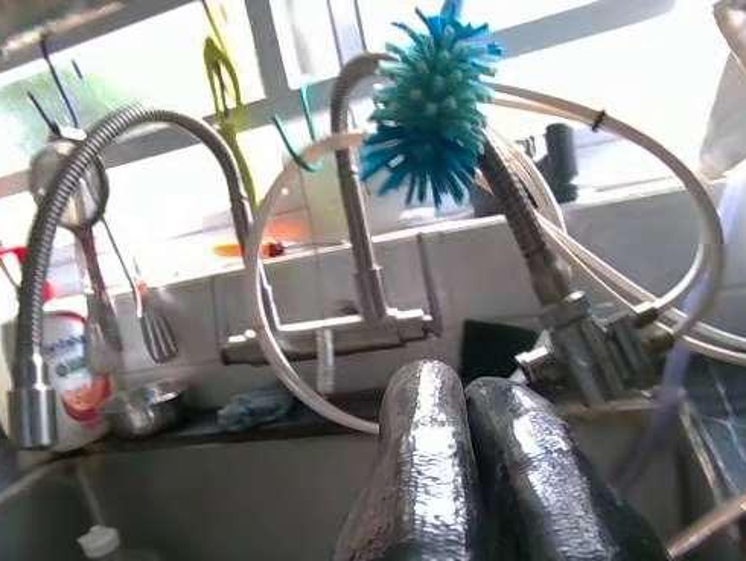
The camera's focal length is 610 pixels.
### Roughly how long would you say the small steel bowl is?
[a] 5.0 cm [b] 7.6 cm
[b] 7.6 cm

